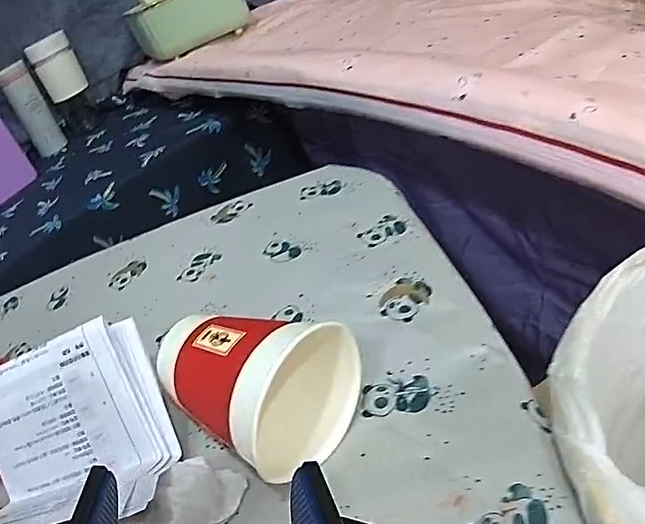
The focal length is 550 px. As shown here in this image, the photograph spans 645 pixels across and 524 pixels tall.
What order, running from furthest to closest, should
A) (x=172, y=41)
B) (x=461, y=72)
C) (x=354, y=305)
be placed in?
1. (x=172, y=41)
2. (x=461, y=72)
3. (x=354, y=305)

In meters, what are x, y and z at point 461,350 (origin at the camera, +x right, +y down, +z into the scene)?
(0.075, 0.044, 0.284)

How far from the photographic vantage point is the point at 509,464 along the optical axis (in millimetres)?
221

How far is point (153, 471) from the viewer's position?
254mm

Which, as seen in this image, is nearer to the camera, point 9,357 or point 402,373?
point 402,373

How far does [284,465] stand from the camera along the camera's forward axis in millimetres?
236

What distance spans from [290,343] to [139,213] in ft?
1.827

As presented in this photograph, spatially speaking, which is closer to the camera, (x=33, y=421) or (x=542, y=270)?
(x=33, y=421)

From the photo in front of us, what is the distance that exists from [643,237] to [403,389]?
0.356 metres

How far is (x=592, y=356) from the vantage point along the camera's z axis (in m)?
0.240

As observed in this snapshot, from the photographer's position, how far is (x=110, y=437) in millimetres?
257

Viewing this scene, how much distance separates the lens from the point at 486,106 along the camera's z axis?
1.383 ft

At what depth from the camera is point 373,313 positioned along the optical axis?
323 millimetres

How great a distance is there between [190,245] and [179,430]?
0.188 metres

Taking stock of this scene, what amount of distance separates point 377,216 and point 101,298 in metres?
0.223

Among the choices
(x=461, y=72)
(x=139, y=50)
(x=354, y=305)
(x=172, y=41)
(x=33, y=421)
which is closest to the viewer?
(x=33, y=421)

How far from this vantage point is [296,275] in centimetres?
36.9

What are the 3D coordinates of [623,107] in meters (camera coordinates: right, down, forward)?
(0.230, -0.121, 0.359)

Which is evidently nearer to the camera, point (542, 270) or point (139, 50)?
point (542, 270)

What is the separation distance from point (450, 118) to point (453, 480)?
0.311 m

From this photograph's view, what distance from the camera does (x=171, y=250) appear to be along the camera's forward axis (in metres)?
0.440

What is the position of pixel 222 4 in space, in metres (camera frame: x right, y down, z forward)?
(-0.148, -0.445, 0.864)

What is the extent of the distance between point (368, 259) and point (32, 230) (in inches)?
20.29
